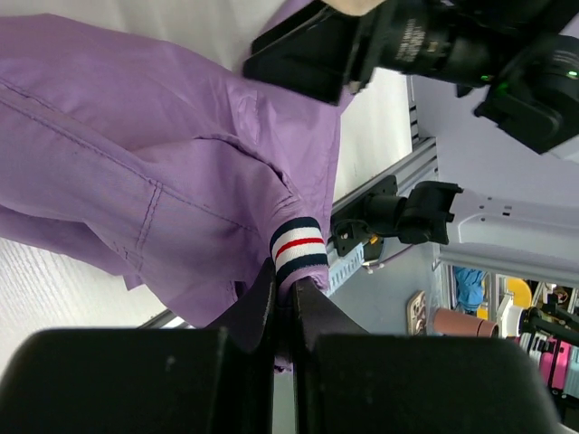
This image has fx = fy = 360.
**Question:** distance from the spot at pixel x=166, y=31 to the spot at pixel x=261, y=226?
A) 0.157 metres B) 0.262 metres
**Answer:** B

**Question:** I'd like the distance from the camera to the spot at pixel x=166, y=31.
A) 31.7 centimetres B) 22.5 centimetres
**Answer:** A

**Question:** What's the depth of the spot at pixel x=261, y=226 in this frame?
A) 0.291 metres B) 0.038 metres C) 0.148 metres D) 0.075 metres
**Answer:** C

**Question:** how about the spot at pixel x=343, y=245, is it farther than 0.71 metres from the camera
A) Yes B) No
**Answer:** B

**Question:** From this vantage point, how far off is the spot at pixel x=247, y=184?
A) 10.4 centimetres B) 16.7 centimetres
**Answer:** B

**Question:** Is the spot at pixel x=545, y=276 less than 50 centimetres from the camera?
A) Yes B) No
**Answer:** B

